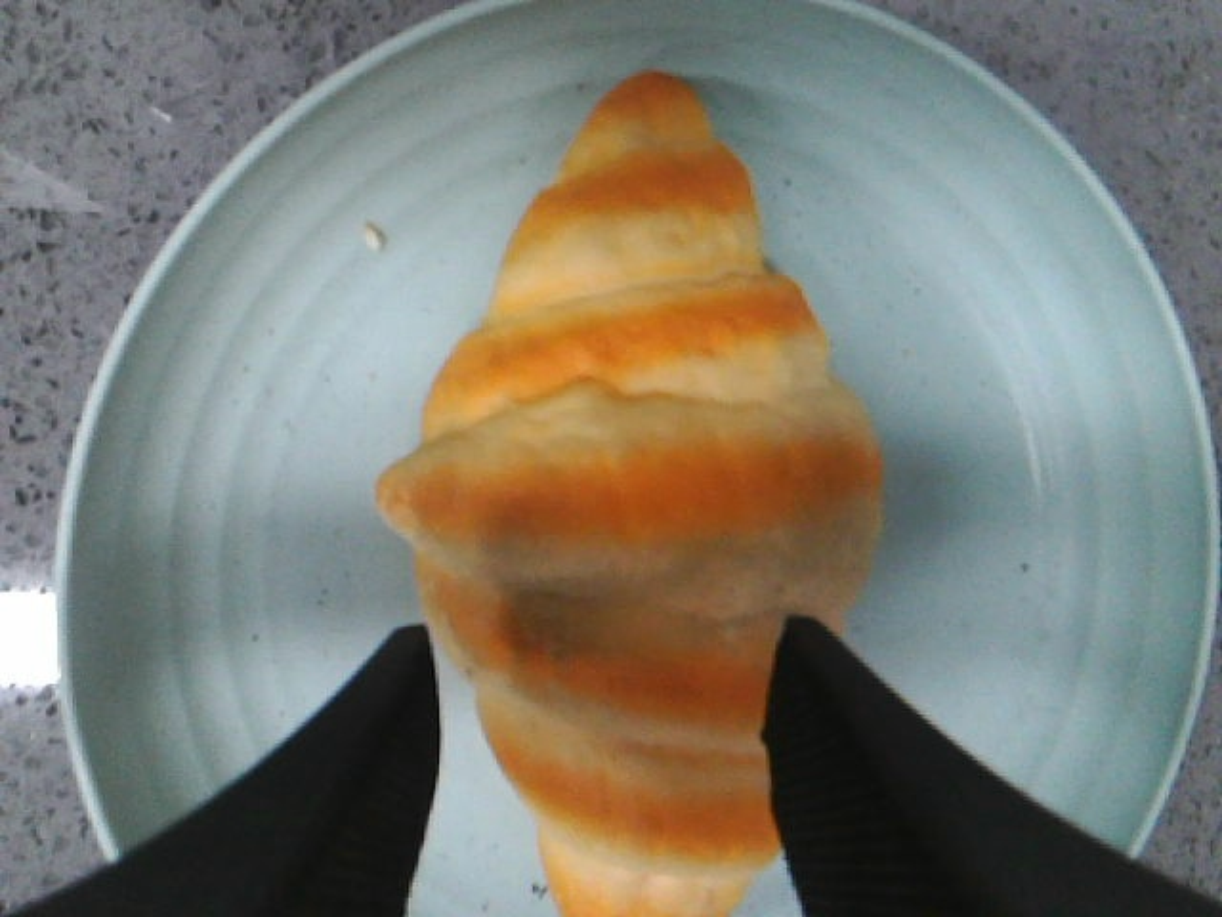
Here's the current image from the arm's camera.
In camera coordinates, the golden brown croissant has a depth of 0.128 metres.
